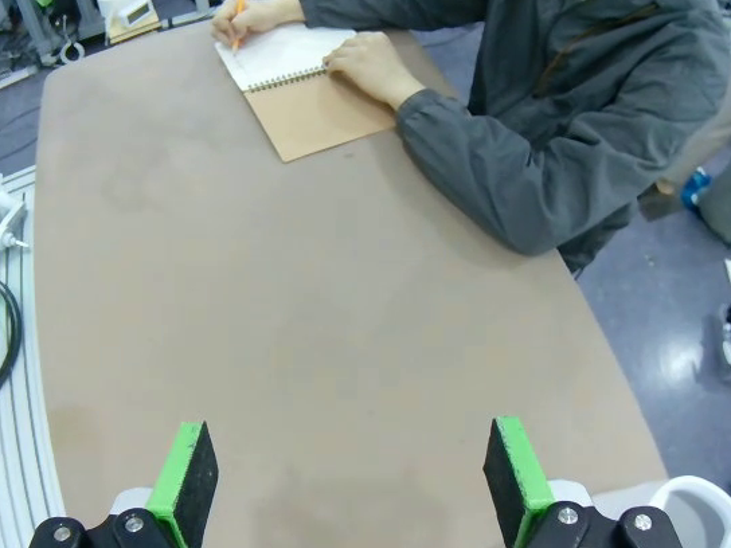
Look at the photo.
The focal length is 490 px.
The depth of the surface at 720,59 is 15.8 inches.
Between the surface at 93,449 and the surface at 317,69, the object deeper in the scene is the surface at 317,69.
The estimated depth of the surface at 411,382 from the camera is 18.2 inches.
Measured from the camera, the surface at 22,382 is 21.8 inches away.
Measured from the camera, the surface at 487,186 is 19.7 inches away.
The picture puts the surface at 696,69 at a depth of 16.0 inches.
